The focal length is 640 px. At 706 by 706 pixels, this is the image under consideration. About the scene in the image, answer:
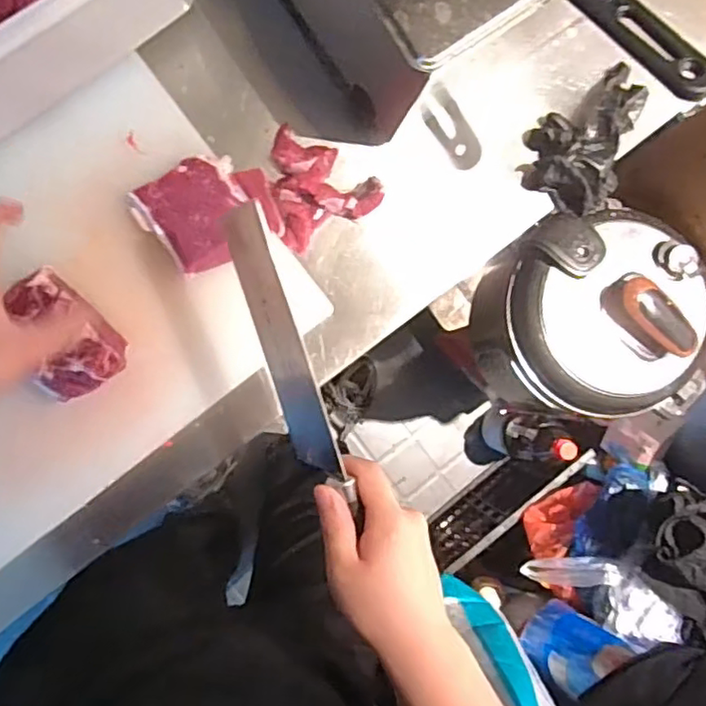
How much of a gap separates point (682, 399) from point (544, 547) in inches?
15.20

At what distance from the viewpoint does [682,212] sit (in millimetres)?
797

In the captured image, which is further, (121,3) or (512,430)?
(512,430)

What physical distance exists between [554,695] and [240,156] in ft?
2.834

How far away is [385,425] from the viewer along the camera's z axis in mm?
1354

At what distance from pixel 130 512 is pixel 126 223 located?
0.853ft

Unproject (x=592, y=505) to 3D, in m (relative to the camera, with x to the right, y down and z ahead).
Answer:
(0.396, 0.253, 1.057)

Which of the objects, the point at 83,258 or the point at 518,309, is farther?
the point at 518,309

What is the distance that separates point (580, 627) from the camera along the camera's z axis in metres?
0.970

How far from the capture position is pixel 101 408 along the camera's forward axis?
0.565 metres

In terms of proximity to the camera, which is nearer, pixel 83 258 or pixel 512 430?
pixel 83 258

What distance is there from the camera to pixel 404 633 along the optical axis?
415 mm

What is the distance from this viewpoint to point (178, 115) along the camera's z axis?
0.569m

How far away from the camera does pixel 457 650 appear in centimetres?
42.5

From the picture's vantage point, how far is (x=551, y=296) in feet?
2.546

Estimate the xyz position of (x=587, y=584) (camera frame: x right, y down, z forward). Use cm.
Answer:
(37.2, 36.7, 101.2)

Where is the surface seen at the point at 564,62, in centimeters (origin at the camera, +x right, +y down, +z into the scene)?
(20.9, -28.7, 63.1)

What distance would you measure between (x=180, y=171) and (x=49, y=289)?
14.7cm

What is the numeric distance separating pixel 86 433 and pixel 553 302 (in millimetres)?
541

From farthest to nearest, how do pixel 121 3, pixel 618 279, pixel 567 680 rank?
pixel 567 680 → pixel 618 279 → pixel 121 3

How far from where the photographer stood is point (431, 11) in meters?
0.451

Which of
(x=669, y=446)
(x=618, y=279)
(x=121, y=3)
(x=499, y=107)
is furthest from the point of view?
(x=669, y=446)

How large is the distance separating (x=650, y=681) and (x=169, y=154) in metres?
0.851
